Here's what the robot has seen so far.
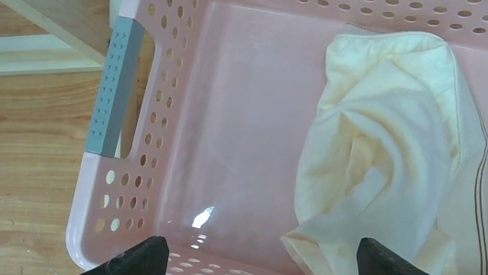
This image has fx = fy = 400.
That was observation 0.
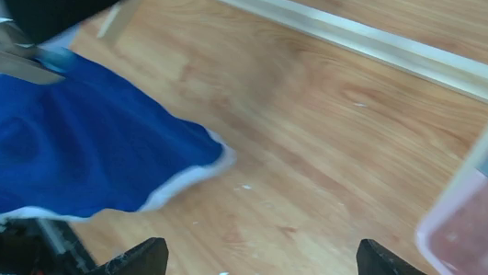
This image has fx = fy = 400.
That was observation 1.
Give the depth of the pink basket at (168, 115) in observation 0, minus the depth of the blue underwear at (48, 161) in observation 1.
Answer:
-4.4 cm
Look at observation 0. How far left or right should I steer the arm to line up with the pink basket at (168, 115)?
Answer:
7.2 cm to the left
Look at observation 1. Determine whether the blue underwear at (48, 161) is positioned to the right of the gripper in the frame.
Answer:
no
